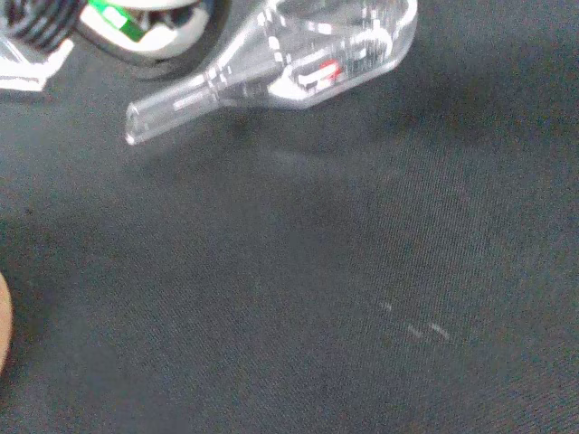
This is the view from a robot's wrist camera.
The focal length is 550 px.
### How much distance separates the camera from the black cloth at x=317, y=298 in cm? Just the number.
16.1

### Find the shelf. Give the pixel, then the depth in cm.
not in the image

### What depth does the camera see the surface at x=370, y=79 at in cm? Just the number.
19.5

